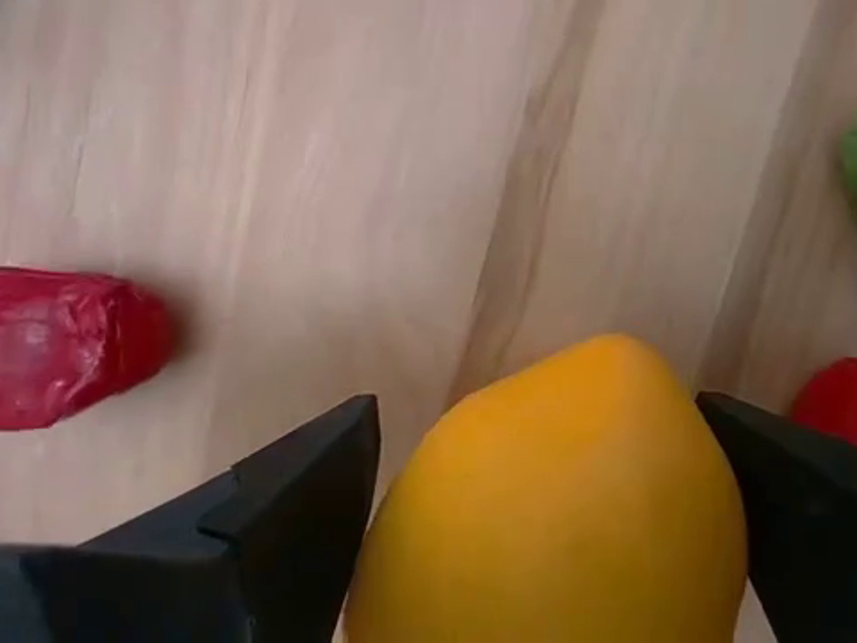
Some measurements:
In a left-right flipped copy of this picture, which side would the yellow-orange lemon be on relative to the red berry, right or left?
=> left
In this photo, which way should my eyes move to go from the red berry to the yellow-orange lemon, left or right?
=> right
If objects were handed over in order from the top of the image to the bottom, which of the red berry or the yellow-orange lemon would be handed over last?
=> the yellow-orange lemon
